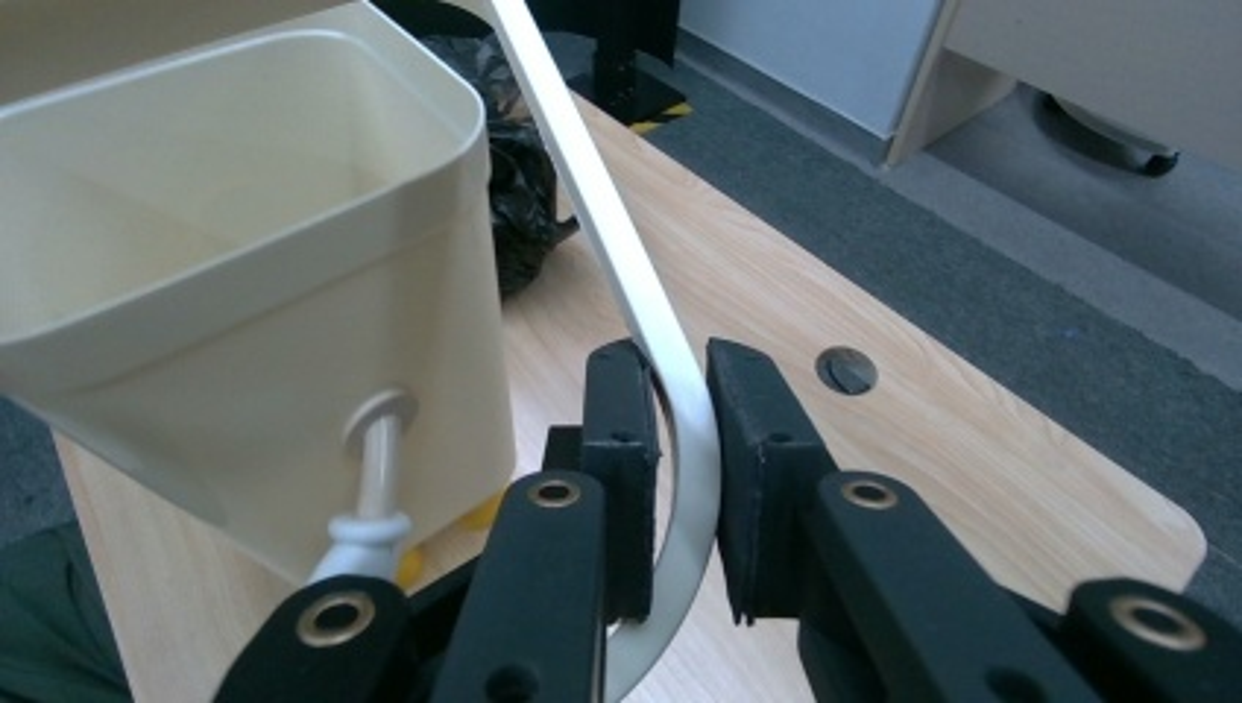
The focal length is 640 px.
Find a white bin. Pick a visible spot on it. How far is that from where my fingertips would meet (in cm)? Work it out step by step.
Where the fingertips would meet: pixel (669, 388), depth ≈ 11.2 cm
White bin: pixel (247, 273), depth ≈ 17.6 cm
Forward = object depth - fingertip depth = 17.6 - 11.2 = 6.4 cm
Right of the fingertips ≈ -11.2 cm
Down from the fingertips ≈ -2.8 cm
Total distance = sqrt(forward^2 + right^2 + down^2) = sqrt(6.4^2 + (-11.2)^2 + (-2.8)^2) = 13.2 cm
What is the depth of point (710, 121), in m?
1.813
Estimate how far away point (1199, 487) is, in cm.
110.6
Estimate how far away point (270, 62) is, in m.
0.291
